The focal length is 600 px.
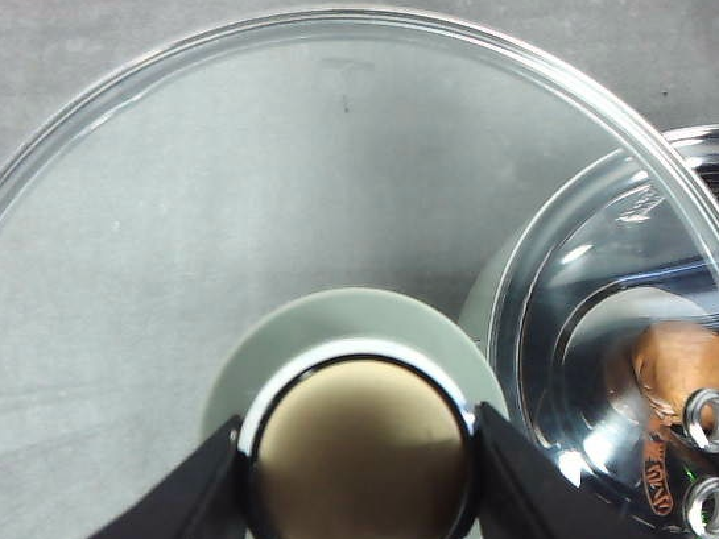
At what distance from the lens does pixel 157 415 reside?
0.41 m

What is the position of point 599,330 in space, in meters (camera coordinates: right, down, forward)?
(0.137, 0.035, 0.340)

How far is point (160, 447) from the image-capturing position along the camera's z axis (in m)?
0.41

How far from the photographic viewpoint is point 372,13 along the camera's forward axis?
0.556 feet

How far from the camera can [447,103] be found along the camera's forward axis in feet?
1.50

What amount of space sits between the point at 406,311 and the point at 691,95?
42.0cm

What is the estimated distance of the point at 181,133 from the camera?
46.5 centimetres

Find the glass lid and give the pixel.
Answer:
[195, 229]

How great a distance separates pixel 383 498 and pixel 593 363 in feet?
0.90

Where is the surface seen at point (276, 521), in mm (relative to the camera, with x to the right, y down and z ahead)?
(-14, 44, 104)

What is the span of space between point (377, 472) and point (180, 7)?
0.48 metres

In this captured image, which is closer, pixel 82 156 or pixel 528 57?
pixel 528 57

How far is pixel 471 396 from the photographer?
0.12 metres

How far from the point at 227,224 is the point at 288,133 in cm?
8.4

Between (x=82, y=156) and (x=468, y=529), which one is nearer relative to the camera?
(x=468, y=529)

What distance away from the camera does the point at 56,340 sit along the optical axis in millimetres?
428

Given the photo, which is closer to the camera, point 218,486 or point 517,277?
point 218,486

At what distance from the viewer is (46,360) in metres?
0.42
